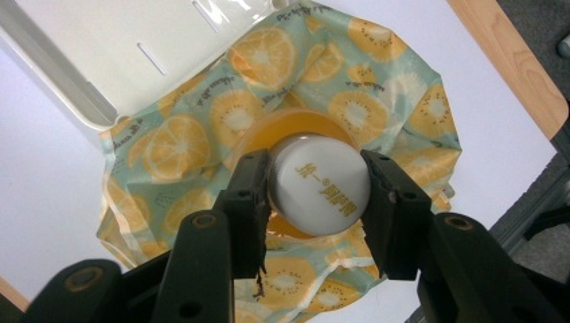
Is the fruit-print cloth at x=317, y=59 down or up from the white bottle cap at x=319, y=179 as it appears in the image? up
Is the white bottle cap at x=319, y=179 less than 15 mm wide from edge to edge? No.
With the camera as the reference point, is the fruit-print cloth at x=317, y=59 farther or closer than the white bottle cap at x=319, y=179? farther
